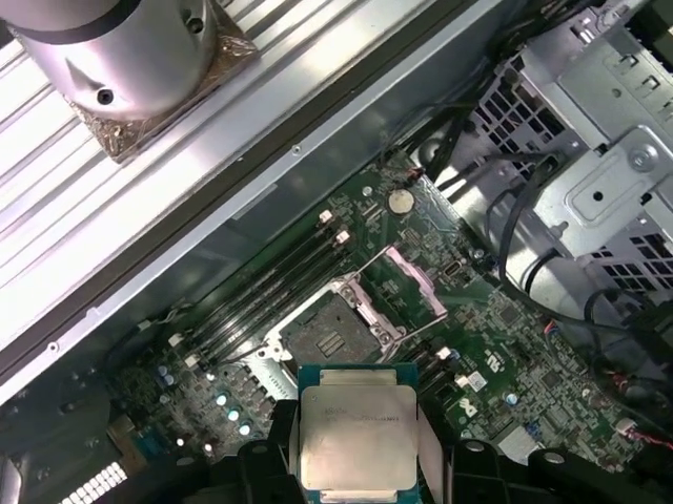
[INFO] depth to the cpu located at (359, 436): 6.0 in
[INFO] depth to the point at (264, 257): 13.0 in
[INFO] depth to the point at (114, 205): 14.3 in
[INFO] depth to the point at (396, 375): 6.5 in
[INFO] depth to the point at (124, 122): 14.0 in
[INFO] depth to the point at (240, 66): 14.2 in
